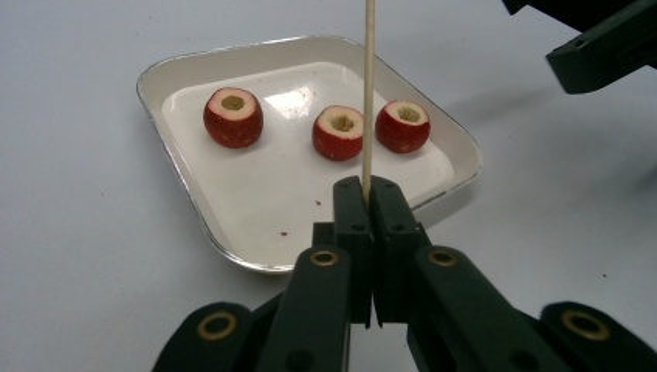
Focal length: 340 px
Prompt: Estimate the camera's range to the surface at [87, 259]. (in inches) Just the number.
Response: 5.1

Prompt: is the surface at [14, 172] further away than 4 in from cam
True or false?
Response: true

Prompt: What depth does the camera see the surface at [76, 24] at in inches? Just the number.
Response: 9.1

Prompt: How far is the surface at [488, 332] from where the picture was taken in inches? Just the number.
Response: 2.0

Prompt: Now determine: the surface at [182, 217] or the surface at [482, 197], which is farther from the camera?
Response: surface at [482, 197]

